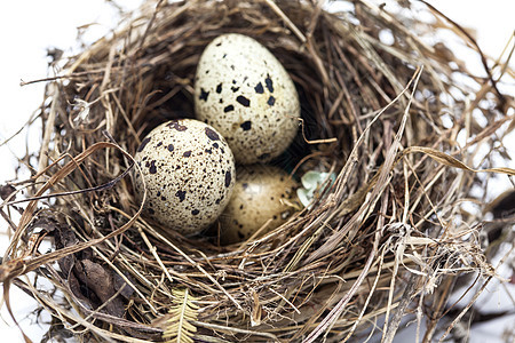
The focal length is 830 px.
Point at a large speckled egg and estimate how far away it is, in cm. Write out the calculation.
Pixel: (246, 97)
Edge pixels: (216, 38), (276, 156)
Span in pixels = sqrt((276 - 216)**2 + (156 - 38)**2) = 132 px
True span ~ 3.1 cm
Depth = focal length * true span / span in pixels = 830 * 3.1 / 132 = 19.5 cm
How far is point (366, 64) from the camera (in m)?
0.206
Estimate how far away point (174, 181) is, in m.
0.179
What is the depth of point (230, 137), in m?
0.194
